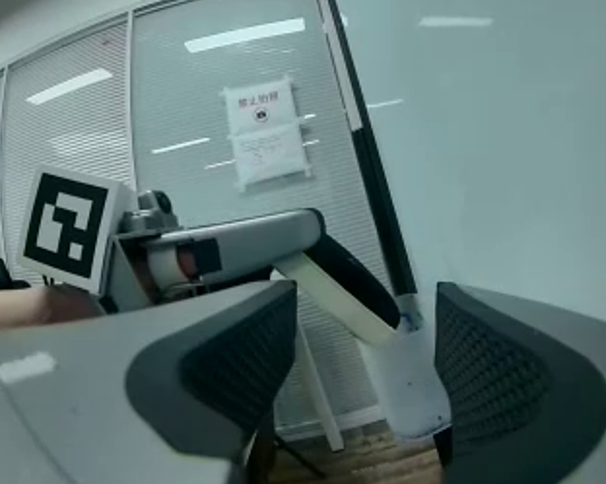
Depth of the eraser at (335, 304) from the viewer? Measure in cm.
18.9 centimeters
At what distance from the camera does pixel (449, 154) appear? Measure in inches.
5.7 inches
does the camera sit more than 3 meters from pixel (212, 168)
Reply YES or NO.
NO
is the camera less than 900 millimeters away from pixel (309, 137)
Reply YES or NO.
NO
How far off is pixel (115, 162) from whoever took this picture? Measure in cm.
135.8 centimeters
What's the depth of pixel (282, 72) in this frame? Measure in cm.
121.9 centimeters
